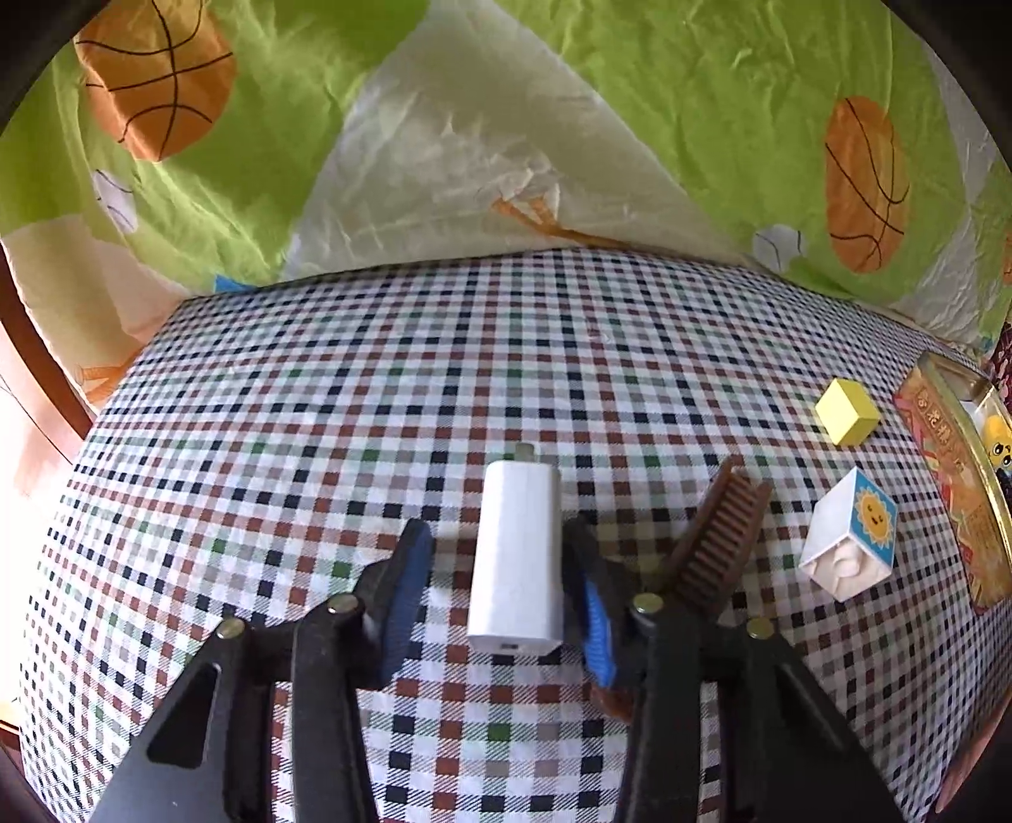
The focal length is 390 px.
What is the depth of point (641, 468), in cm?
14.4
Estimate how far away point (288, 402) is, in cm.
16.6
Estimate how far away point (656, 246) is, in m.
0.251
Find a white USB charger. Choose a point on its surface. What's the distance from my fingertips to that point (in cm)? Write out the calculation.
Where the fingertips would meet: at (493, 533), depth ≈ 13.1 cm
White USB charger: at (514, 615), depth ≈ 7.8 cm
Ahead = object depth − fingertip depth = 7.8 − 13.1 = -5.3 cm
Right of the fingertips ≈ 0.5 cm
Down from the fingertips ≈ 0.5 cm
Total distance = √(ahead² + right² + down²) = √((-5.3)² + 0.5² + 0.5²) = 5.3 cm
